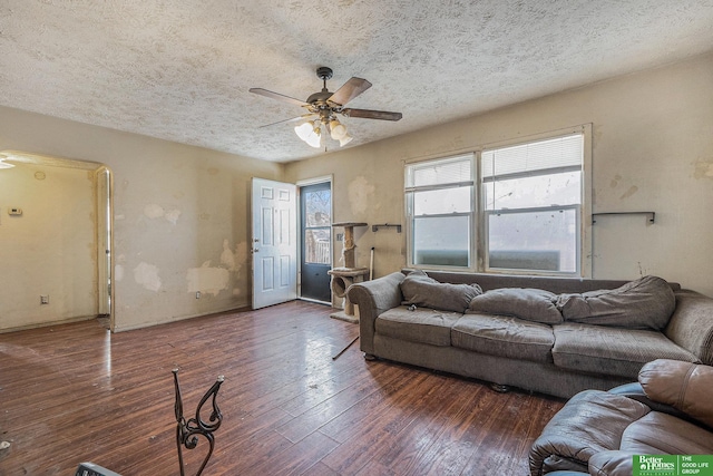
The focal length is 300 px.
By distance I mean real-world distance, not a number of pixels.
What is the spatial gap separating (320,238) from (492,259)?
3002mm

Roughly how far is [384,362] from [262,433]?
1348 millimetres

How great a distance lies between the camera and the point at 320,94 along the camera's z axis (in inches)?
91.7

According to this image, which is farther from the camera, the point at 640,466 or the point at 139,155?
the point at 139,155

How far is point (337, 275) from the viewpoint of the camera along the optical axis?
4.36m

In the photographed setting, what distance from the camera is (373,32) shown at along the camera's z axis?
6.79 ft

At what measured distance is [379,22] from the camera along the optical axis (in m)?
1.98

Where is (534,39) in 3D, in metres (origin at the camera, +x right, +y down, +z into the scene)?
(1.30, -1.45, 2.17)

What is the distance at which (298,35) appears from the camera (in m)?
2.08

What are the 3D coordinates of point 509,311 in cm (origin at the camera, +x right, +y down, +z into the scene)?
(138, 66, 266)

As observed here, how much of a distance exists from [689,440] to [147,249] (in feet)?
16.9

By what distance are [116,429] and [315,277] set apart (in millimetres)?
3729

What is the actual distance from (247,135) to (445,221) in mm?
2932

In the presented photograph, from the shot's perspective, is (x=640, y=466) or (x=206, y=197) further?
(x=206, y=197)

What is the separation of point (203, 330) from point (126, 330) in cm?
100

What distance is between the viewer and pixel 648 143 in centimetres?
262

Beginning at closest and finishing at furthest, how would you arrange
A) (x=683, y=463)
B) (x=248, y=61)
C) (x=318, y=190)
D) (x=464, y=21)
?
1. (x=683, y=463)
2. (x=464, y=21)
3. (x=248, y=61)
4. (x=318, y=190)

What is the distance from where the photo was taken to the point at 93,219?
4617 millimetres

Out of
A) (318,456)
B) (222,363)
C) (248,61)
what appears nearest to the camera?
(318,456)

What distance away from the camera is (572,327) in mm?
2377

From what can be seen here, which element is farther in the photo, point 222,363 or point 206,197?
point 206,197

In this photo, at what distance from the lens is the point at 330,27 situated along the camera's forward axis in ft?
6.57

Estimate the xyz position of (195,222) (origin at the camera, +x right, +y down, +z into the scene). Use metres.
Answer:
(-2.51, -0.24, 4.61)
